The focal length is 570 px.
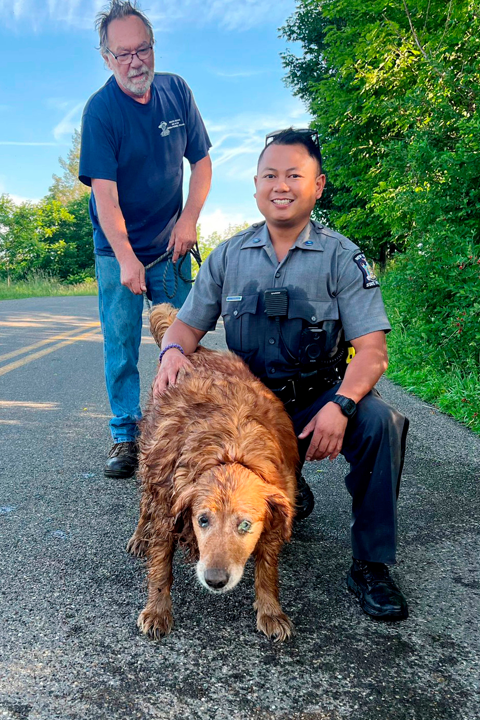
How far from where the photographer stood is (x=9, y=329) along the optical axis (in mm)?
11590

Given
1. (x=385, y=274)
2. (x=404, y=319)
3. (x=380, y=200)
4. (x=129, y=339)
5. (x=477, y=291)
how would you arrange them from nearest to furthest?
(x=129, y=339) < (x=477, y=291) < (x=404, y=319) < (x=385, y=274) < (x=380, y=200)

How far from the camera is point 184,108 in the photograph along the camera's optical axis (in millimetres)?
4411

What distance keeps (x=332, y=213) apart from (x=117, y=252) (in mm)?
20361

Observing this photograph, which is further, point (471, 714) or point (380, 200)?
point (380, 200)

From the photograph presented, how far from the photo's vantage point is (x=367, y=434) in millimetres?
2627

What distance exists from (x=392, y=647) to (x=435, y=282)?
5.13m

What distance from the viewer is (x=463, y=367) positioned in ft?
21.6

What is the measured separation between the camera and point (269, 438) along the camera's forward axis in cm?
240

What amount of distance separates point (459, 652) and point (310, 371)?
148cm

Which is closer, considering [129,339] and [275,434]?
[275,434]

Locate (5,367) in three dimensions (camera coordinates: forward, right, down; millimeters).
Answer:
(7691, -3167, 103)

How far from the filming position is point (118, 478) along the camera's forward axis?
4029 millimetres

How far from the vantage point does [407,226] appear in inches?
503

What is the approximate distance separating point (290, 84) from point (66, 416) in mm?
27439

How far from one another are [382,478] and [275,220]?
1487mm

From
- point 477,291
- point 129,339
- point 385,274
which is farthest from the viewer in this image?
point 385,274

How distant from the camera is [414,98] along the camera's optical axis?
7.38 metres

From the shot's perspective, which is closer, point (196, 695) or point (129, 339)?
point (196, 695)

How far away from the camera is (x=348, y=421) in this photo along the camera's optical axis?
2696 millimetres

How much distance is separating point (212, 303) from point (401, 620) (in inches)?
74.3

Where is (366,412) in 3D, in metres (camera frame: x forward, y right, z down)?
(2.68, 0.59, 0.24)

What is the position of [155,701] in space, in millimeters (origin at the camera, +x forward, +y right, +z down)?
(1943, -286, 1157)
